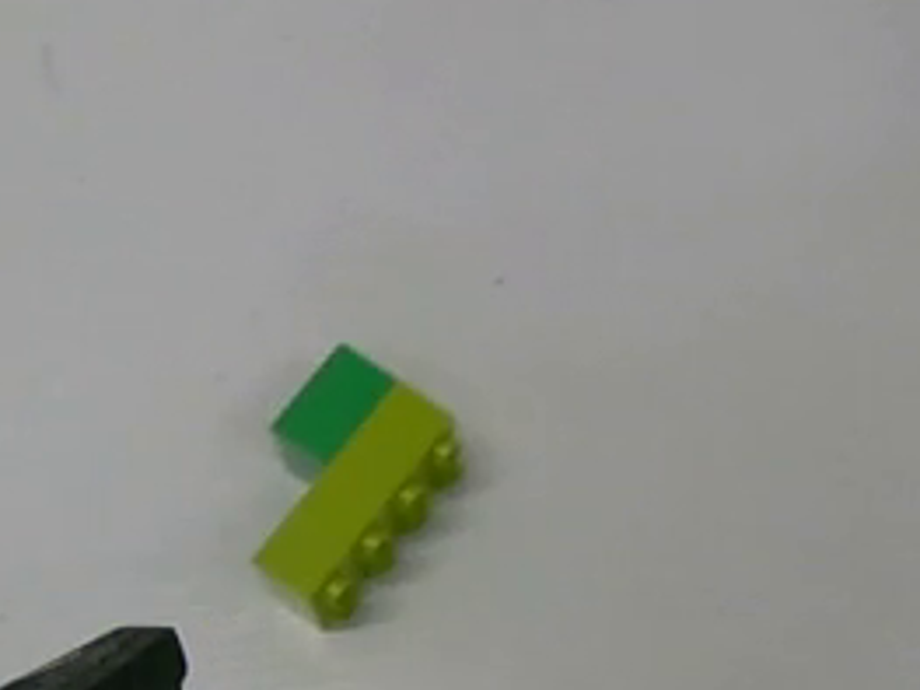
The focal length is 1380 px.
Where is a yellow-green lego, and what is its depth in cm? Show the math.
Position in the image: (397, 464)
Edge pixels: (295, 596), (441, 412)
Apparent size = sqrt((441 - 295)^2 + (596 - 412)^2) = 235 px
Actual size: about 6.2 cm
Distance = focal length * actual size / apparent size = 1380 * 6.2 / 235 = 36.4 cm
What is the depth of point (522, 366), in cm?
41.2
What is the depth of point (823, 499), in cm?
40.5
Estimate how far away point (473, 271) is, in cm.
42.1
